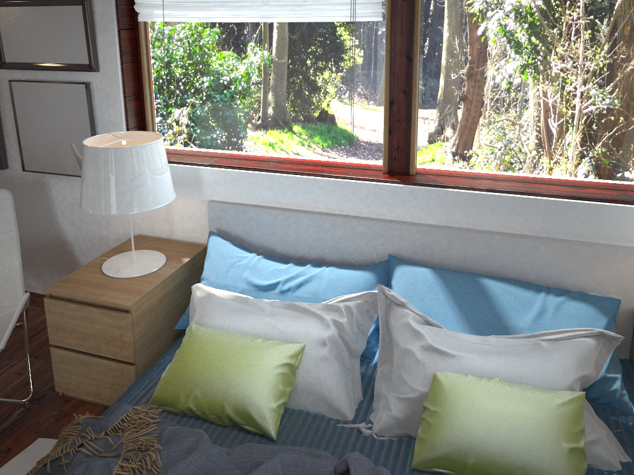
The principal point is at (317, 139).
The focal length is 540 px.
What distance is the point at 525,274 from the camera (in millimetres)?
2178

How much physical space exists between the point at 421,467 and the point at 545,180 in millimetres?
1223

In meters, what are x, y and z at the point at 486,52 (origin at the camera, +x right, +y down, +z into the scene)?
(0.69, -0.36, 2.22)

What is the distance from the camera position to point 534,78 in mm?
2178

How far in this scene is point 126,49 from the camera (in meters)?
2.67

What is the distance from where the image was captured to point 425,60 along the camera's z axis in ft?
7.55

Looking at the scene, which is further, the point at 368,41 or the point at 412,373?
the point at 368,41

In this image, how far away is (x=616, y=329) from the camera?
211 centimetres

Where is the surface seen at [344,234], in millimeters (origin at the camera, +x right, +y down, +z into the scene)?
(122, 423, 2401)

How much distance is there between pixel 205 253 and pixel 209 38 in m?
1.05

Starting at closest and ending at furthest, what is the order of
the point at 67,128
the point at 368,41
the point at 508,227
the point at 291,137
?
the point at 508,227 → the point at 368,41 → the point at 291,137 → the point at 67,128

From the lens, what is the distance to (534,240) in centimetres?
214

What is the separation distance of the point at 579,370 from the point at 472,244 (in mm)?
626

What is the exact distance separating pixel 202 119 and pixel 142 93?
1.19ft

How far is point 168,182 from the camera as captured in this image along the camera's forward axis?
2358mm

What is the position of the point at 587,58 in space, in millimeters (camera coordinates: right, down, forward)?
(1051, -316, 2102)

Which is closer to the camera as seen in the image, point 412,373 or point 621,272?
point 412,373

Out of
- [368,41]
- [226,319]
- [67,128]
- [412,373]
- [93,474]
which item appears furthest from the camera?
[67,128]

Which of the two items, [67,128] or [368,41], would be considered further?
[67,128]

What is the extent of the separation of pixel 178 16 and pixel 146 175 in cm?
82

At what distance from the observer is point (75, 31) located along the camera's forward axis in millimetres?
2645

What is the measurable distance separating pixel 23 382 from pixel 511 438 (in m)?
2.12

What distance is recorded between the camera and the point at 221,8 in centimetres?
250
